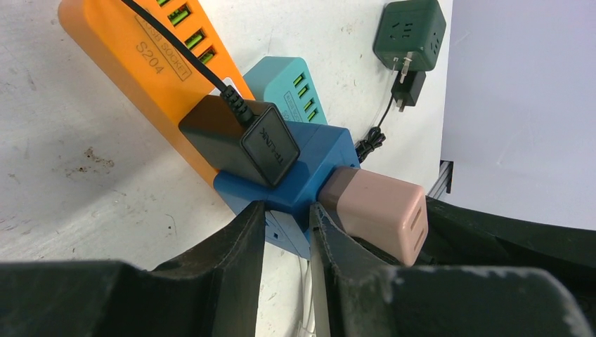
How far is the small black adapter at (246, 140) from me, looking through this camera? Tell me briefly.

Approximately 12.4 cm.

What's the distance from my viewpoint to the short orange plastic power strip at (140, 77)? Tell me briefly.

Around 13.2 cm.

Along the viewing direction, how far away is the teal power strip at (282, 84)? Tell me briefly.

It's roughly 20.1 cm from the lens.

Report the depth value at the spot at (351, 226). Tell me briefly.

It's roughly 14.3 cm from the lens.

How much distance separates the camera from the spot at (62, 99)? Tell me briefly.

Around 13.8 cm.

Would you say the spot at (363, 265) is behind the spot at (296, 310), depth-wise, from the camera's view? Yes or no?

No

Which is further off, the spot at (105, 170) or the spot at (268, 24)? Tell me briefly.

The spot at (268, 24) is deeper.

